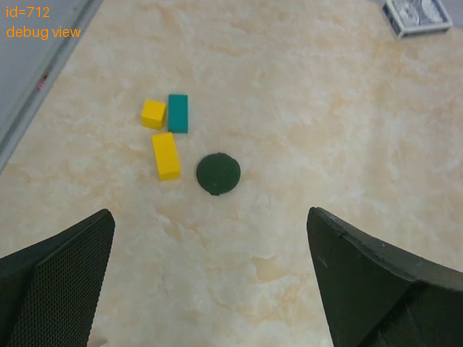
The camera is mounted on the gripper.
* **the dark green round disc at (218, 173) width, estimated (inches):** 2.0
